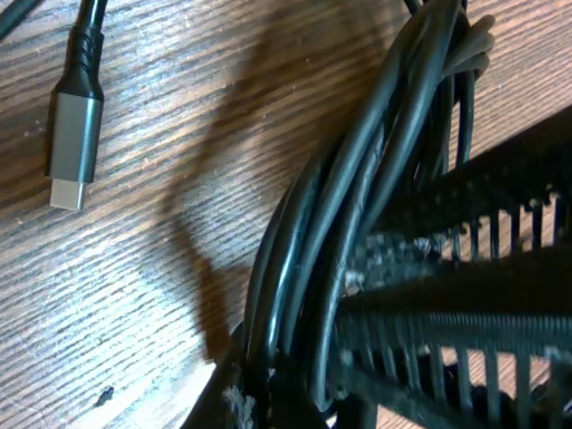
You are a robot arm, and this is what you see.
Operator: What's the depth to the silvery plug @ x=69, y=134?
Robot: approx. 4in
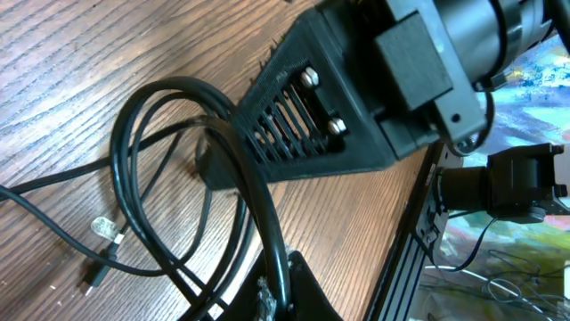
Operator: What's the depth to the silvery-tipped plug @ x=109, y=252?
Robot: approx. 8in
